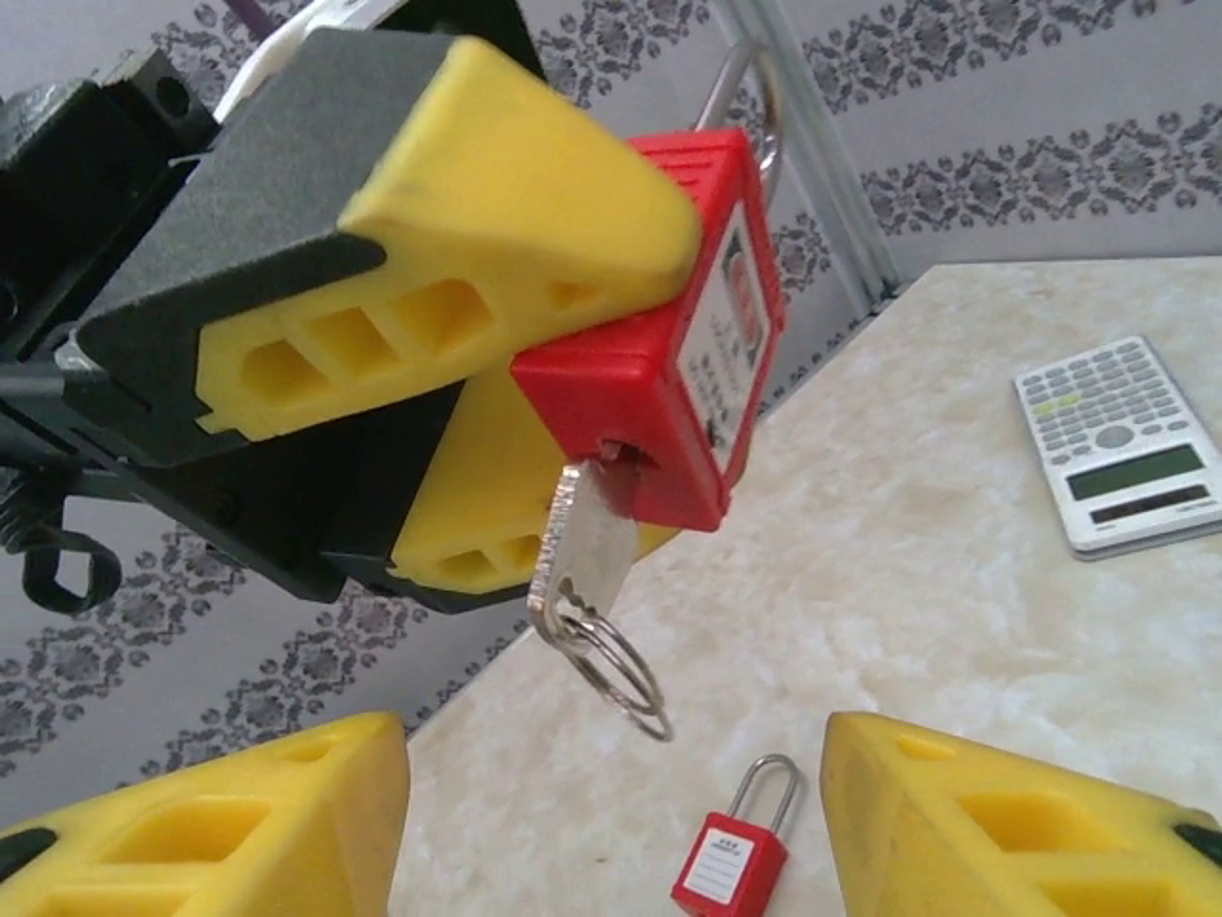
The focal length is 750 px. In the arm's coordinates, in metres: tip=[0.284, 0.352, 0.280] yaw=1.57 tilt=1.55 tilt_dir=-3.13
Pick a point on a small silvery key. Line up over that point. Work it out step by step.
Small silvery key: pixel (589, 541)
Spot straight below the gripper: (616, 750)
Offset right in the image: about 0.008 m, after correcting for the viewing angle (in raw pixels, the point is left of the landing spot)
Offset up in the image: about 0.015 m
Image right, in the arm's axes = (cos(yaw), sin(yaw)) = (cos(1.57), sin(1.57)) = (0.001, 1.000)
Image up, in the arm's axes = (-sin(yaw), cos(yaw)) = (-1.000, 0.001)
Move = offset right * image right + offset up * image up = 0.008 * (0.001, 1.000) + 0.015 * (-1.000, 0.001) = (-0.015, 0.008) m
New position = tip + move = (0.284, 0.352) + (-0.015, 0.008) = (0.269, 0.360) m
Length of the move = sqrt((-0.015)^2 + 0.008^2) = 0.017 m
Already lined up (within 0.02 m)? 0.017 < 0.02, so yes
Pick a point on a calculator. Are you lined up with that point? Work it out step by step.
Calculator: pixel (1123, 447)
Spot straight below the gripper: (616, 750)
Offset right in the image: about 0.186 m
Offset up in the image: about 0.304 m
Image right, in the arm's axes = (cos(yaw), sin(yaw)) = (cos(1.57), sin(1.57)) = (0.001, 1.000)
Image up, in the arm's axes = (-sin(yaw), cos(yaw)) = (-1.000, 0.001)
Move = offset right * image right + offset up * image up = 0.186 * (0.001, 1.000) + 0.304 * (-1.000, 0.001) = (-0.304, 0.186) m
New position = tip + move = (0.284, 0.352) + (-0.304, 0.186) = (-0.020, 0.538) m
Length of the move = sqrt((-0.304)^2 + 0.186^2) = 0.356 m
Lined up (within 0.02 m)? 0.356 >= 0.02, so no
